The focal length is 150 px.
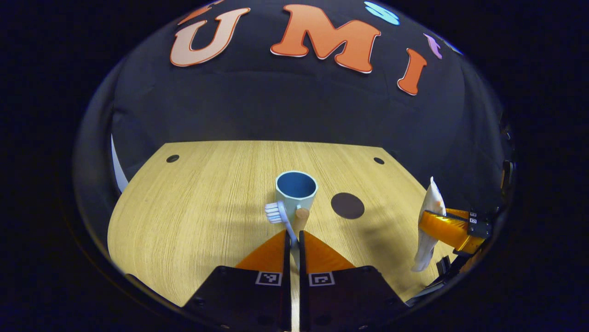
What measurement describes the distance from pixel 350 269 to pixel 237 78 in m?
0.500

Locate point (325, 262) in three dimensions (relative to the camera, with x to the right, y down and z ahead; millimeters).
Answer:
(20, 68, 77)

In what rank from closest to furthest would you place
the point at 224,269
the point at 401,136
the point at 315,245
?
1. the point at 224,269
2. the point at 315,245
3. the point at 401,136

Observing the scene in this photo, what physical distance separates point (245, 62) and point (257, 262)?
19.12 inches

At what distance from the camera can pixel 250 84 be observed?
0.356 metres

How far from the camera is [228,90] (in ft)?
1.160

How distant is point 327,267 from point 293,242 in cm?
5.1

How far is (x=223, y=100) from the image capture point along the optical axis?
37.6cm

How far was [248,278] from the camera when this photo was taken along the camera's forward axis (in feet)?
0.180

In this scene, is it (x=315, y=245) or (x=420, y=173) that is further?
(x=420, y=173)

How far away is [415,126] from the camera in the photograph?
18.63 inches

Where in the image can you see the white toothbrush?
[281,217]

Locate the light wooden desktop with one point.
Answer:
(193, 208)

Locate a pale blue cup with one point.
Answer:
[296,190]

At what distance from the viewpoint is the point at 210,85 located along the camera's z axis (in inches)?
12.81

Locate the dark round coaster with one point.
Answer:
[347,205]

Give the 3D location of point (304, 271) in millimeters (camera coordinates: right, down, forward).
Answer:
(7, 69, 69)

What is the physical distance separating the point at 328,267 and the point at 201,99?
0.534 m

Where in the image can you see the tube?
(433,200)

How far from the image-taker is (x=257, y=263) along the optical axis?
7.5 centimetres

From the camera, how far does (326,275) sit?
0.196ft

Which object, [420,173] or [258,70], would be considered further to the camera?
[420,173]
